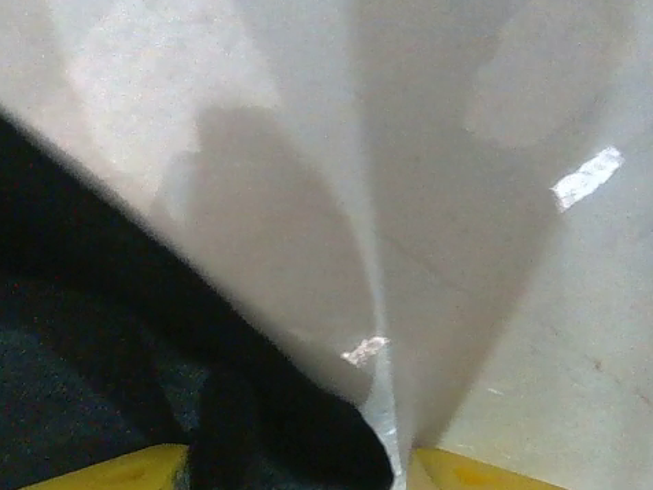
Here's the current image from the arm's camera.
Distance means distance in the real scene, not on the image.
Report the point-to-point distance between pixel (299, 453) and pixel (209, 286).
0.030 m

Report the point-to-point distance between pixel (259, 441) and pixel (505, 382).
0.038 m

Report the point-to-point distance between pixel (570, 139) and pixel (423, 345).
0.034 m

does pixel (570, 139) sit further than 0.12 m away from the lens
Answer yes or no.
no

Tell me the distance from the viewpoint to pixel (505, 382).
0.082 m

Estimate depth: pixel (220, 103).
0.066 m

Can you tell how far pixel (423, 345) is from the camera?
0.080 m

